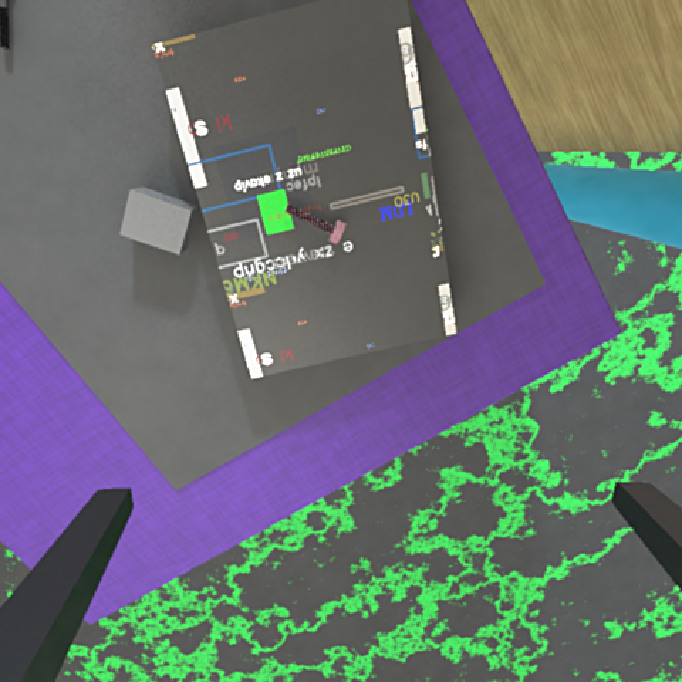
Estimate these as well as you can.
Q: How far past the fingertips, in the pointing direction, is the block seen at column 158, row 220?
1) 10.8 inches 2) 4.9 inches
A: 1) 10.8 inches
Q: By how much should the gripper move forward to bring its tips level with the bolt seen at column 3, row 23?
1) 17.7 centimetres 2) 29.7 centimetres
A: 2) 29.7 centimetres
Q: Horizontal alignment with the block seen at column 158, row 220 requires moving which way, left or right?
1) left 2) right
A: 1) left
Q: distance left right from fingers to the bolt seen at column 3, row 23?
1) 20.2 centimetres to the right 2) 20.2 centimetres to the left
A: 2) 20.2 centimetres to the left
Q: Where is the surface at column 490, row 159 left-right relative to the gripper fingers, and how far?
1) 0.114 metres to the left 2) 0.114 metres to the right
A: 2) 0.114 metres to the right
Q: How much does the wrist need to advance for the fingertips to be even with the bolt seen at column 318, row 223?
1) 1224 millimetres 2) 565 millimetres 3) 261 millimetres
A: 3) 261 millimetres
